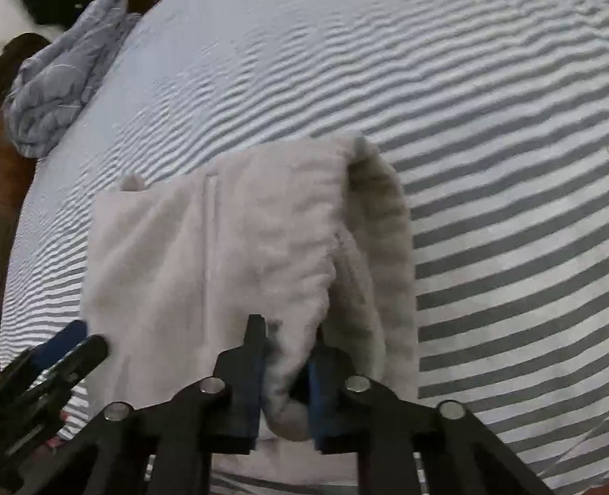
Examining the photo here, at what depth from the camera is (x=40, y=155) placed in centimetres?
95.9

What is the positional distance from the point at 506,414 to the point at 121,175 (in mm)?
531

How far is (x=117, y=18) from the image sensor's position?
1.018 meters

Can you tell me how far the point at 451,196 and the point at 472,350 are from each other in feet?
0.304

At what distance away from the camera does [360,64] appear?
0.253 metres

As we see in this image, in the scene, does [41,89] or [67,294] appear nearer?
[67,294]

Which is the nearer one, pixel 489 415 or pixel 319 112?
pixel 489 415

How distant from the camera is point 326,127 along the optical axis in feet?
0.798

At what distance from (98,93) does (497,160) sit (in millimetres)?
1115

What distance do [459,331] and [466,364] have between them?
1.9 cm

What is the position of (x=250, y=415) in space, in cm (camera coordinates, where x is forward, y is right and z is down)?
(7.1, -1.3, 4.3)

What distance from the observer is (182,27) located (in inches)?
22.37

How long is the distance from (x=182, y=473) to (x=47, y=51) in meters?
1.428

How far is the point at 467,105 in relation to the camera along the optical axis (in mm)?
189

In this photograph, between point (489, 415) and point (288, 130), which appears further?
point (288, 130)

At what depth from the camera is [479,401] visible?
135 mm

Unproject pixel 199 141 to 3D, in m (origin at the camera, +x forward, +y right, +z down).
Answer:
(0.327, -0.118, -0.122)

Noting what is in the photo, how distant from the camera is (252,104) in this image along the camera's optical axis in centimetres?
30.4

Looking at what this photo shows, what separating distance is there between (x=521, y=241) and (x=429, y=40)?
0.202m

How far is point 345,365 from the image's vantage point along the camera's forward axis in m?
0.092

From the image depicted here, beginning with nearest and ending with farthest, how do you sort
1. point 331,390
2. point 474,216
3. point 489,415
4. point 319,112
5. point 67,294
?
point 331,390
point 489,415
point 474,216
point 319,112
point 67,294

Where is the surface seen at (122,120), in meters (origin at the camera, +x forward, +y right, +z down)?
(0.507, -0.358, -0.254)

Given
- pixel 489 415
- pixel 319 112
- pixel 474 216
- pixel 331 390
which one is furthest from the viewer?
pixel 319 112
